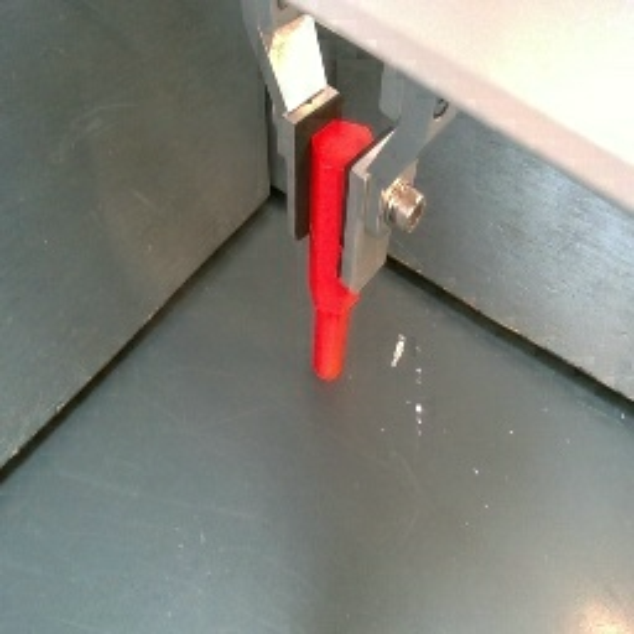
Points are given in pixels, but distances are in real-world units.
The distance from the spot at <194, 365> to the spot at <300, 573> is 9.6 cm.
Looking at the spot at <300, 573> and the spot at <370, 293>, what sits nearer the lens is the spot at <300, 573>.
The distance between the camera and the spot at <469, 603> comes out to 14.9 cm.
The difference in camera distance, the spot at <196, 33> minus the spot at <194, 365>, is 3.3 cm.
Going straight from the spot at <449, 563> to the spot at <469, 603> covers 1.2 cm.
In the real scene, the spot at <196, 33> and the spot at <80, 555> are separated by 22.2 cm, point to point.
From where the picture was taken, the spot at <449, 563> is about 15.6 cm away.
